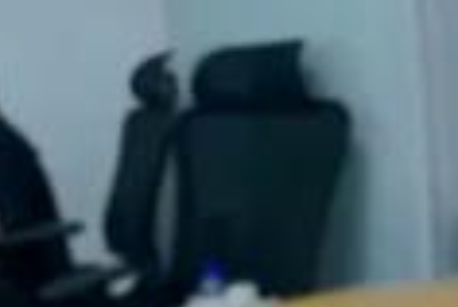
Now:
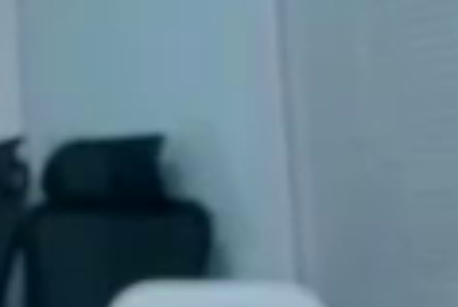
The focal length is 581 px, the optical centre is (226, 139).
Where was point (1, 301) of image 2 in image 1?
[155, 199]
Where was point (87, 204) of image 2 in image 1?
[233, 105]
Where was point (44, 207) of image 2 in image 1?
[193, 111]
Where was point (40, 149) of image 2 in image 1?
[187, 60]
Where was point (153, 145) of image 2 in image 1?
[293, 50]
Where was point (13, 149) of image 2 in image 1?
[162, 63]
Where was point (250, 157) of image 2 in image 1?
[386, 58]
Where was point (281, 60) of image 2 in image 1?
out of view
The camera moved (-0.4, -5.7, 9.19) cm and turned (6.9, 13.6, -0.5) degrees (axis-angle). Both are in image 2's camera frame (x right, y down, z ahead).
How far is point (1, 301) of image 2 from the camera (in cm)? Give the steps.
Match in image 1: (155, 199)
Lens distortion: too large to triangulate
Depth by eye ≈ 146.8 cm
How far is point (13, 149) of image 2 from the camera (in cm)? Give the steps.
Match in image 1: (162, 63)
Lens distortion: too large to triangulate
Depth by eye ≈ 164.8 cm
